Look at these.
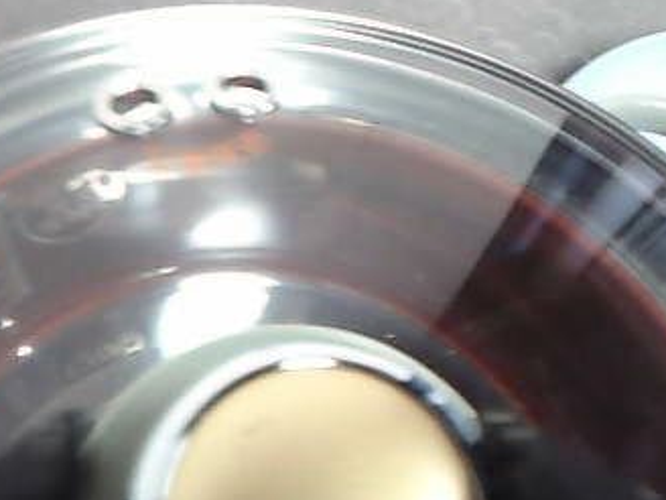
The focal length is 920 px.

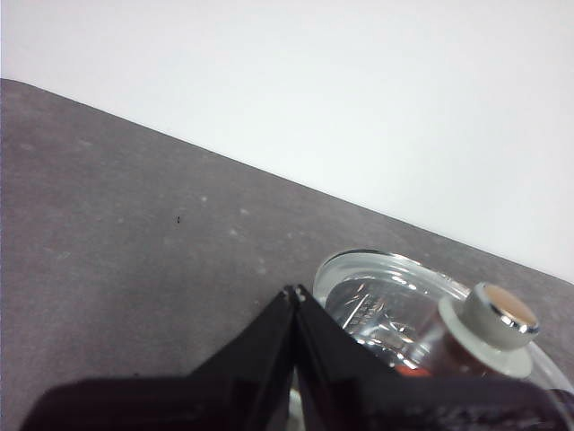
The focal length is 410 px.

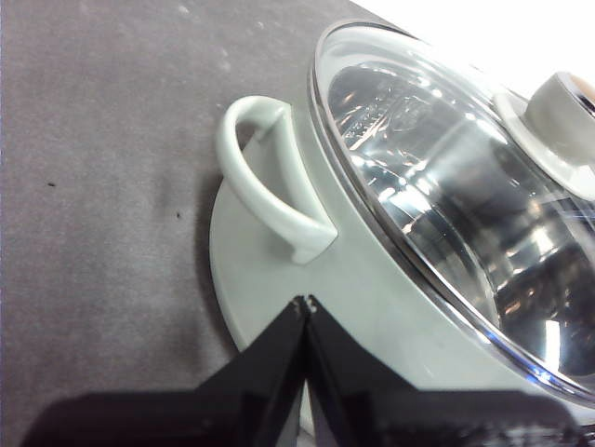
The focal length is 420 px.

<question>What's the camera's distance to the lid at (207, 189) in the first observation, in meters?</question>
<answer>About 0.222 m.</answer>
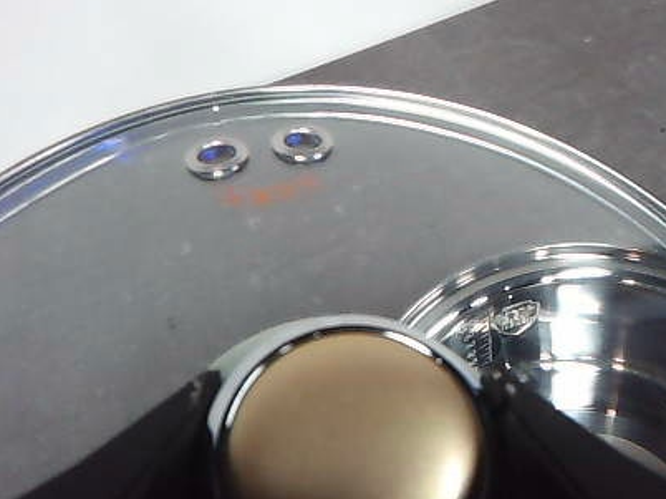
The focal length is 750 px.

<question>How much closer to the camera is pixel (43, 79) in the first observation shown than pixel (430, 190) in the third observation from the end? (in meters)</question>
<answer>0.722 m.</answer>
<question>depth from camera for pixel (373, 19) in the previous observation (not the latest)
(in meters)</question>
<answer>About 0.760 m.</answer>
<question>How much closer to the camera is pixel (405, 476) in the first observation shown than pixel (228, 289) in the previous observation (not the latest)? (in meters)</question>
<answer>0.102 m.</answer>
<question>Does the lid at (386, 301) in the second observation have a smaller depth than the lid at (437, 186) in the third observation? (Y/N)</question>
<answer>N.</answer>
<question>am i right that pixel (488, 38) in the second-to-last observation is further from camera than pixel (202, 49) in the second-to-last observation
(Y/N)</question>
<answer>Y.</answer>
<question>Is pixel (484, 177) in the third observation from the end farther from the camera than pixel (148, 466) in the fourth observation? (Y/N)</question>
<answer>Y.</answer>
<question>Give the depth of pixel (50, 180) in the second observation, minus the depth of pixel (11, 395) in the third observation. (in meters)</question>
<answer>0.318 m.</answer>
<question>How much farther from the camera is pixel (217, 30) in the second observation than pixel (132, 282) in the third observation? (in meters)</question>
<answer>0.462 m.</answer>
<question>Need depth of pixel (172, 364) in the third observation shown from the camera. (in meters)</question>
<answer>About 0.225 m.</answer>
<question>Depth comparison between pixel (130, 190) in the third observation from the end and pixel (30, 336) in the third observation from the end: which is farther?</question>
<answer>Pixel (130, 190) in the third observation from the end.</answer>
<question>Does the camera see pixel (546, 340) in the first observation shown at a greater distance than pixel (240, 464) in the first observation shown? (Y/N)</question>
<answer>Y.</answer>
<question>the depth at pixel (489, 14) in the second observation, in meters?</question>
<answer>About 0.732 m.</answer>
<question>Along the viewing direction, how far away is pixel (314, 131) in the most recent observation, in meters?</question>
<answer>About 0.213 m.</answer>
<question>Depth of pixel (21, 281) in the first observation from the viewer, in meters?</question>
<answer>About 0.220 m.</answer>
